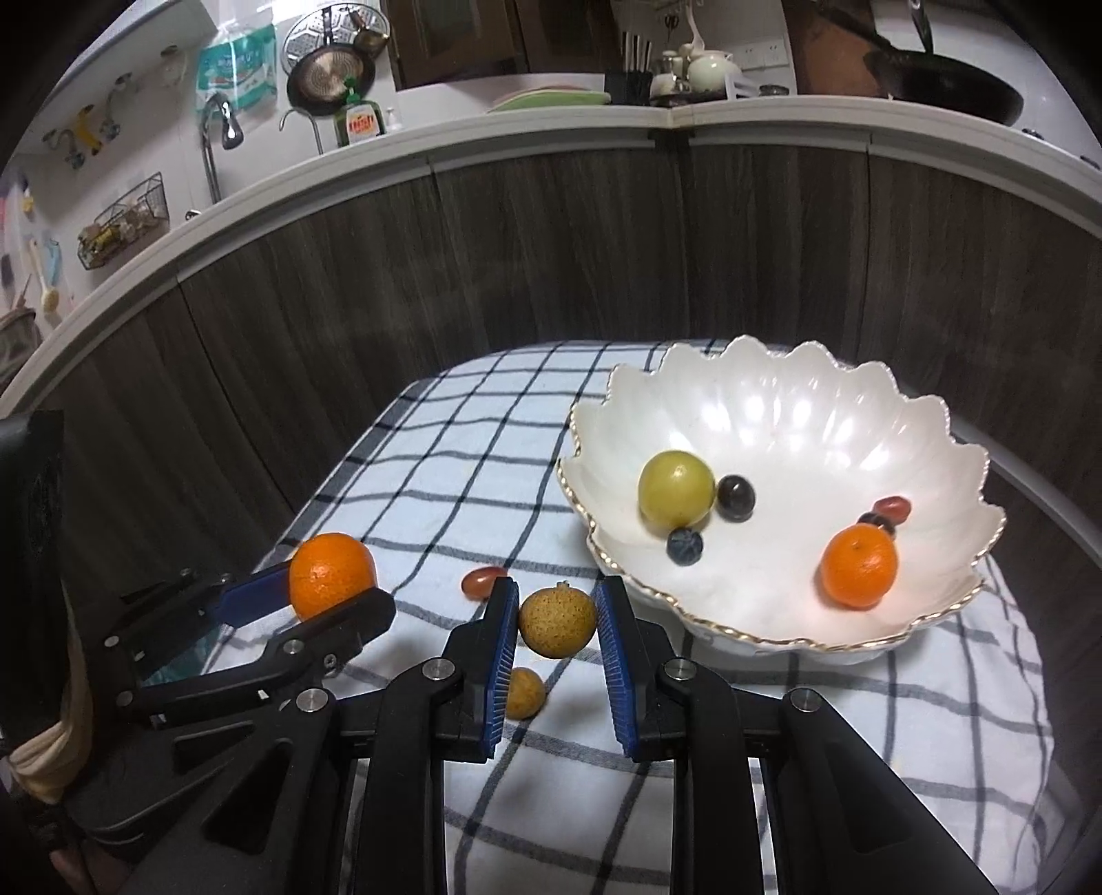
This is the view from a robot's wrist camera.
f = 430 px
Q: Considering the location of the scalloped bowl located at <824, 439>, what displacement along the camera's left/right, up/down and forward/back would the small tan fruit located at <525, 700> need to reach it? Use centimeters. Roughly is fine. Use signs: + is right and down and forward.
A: 23, -13, 11
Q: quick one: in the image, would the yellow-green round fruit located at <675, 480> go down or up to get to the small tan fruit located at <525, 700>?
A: down
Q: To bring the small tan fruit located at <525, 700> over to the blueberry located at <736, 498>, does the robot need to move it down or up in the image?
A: up
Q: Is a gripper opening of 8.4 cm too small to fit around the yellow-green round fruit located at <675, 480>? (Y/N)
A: N
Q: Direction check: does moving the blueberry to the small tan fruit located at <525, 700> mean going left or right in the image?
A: left
